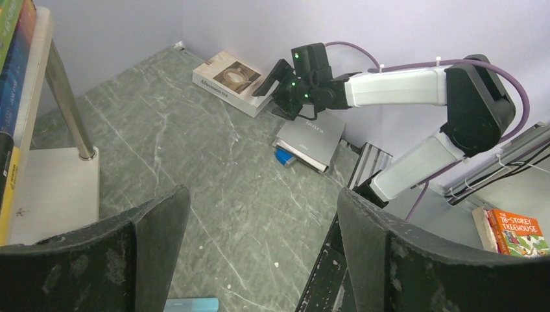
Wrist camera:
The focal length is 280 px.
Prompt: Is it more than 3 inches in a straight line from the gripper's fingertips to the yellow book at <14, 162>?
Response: yes

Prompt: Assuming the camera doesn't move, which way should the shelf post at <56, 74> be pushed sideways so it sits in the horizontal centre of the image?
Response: right

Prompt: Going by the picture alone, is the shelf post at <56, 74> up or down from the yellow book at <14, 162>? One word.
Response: up

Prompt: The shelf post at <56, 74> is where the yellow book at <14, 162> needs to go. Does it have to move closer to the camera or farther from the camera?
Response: farther

